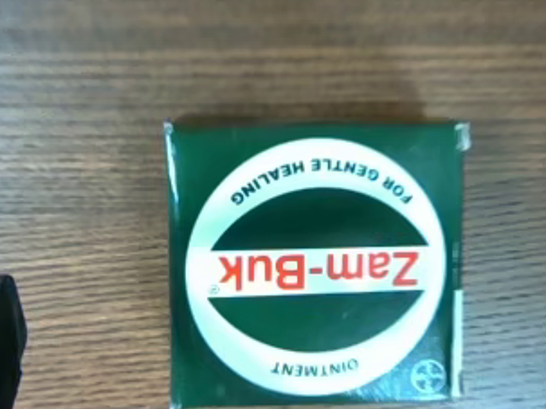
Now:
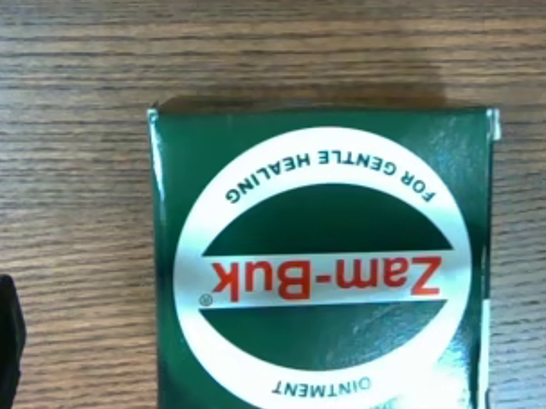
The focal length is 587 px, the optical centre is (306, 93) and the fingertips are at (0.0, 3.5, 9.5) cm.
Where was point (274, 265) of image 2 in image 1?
[273, 259]
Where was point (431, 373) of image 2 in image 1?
[410, 356]
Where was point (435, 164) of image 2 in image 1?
[412, 171]
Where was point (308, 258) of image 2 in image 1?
[302, 253]
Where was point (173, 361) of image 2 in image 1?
[186, 344]
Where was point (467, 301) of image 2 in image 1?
[442, 292]
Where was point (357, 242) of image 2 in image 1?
[345, 239]
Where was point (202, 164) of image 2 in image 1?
[211, 171]
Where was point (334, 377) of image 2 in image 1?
[325, 358]
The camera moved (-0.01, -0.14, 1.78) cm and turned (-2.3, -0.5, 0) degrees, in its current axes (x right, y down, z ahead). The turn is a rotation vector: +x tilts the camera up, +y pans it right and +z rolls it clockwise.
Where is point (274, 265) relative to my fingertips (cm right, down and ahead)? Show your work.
Same point in image 1: (273, 259)
Lens distortion: small
With the camera's turn undone = (273, 259) rotated by (2.3, 0.5, 0) degrees = (278, 234)
Parallax in y = 234 − 265 = -31 px
Pixels from centre = 234 − 93 = 141 px
Depth = (focal length × move down − pixels from centre × move ahead) / parallax = (587 × (-0.14) − 141 × 1.78) / (-31) = (-82.18 − 250.98) / (-31) = -333.16 / (-31) = 10.7 cm
Right of the camera = (x − centre x) × depth / focal length = (274 − 306) × 10.7 / 587 = -0.6 cm
Down from the camera = (y − centre y) × depth / focal length = (265 − 93) × 10.7 / 587 = 3.1 cm
Offset = (right, down, depth) − fingertips = (-0.6, 3.1, 10.7) − (0.0, 3.5, 9.5) = (-0.6, -0.4, 1.2) cm
If I closed now, would that point be between the fingertips? maybe
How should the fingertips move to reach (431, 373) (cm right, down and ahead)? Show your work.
Same point in image 1: (410, 356)
Lens distortion: small
With the camera's turn undone = (410, 356) rotated by (2.3, 0.5, 0) degrees = (413, 329)
Parallax in y = 329 − 373 = -44 px
Pixels from centre = 329 − 93 = 236 px
Depth = (focal length × move down − pixels from centre × move ahead) / parallax = (587 × (-0.14) − 236 × 1.78) / (-44) = (-82.18 − 420.08) / (-44) = -502.26 / (-44) = 11.4 cm
Right of the camera = (x − centre x) × depth / focal length = (431 − 306) × 11.4 / 587 = 2.4 cm
Down from the camera = (y − centre y) × depth / focal length = (373 − 93) × 11.4 / 587 = 5.4 cm
Offset = (right, down, depth) − fingertips = (2.4, 5.4, 11.4) − (0.0, 3.5, 9.5) = (2.4, 1.9, 1.9) cm
If I closed now, would that point be between the fingertips? no
